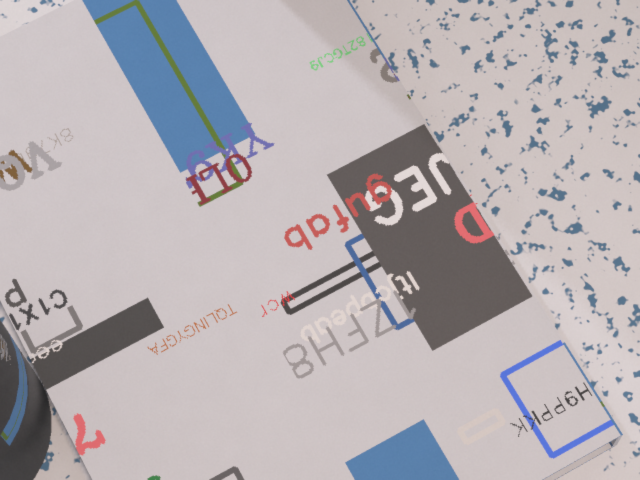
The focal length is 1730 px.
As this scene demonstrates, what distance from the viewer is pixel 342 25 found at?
57.9 cm

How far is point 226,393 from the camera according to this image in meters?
0.537

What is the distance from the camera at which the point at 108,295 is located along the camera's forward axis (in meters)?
0.549

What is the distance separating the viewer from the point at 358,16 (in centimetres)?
58.2

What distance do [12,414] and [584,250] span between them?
0.636 feet

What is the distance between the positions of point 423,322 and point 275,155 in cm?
7.4

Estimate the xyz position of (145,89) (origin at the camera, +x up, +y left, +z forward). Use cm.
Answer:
(5.0, 5.8, 57.3)

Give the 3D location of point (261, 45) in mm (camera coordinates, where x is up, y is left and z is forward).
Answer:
(65, 20, 578)

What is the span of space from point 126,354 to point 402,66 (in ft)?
0.454

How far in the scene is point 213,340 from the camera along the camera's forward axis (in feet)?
1.782

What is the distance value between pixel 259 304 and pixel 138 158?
2.53 inches

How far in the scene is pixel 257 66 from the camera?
57.5 cm

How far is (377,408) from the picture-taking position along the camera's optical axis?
1.753 ft

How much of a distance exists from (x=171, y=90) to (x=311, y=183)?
0.057 meters

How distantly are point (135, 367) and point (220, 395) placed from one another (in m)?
0.028

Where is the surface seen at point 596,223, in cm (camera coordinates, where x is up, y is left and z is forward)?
(0.5, -9.1, 56.9)

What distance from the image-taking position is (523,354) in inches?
21.23

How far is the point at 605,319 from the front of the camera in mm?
558

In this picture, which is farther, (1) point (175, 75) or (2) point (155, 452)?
(1) point (175, 75)
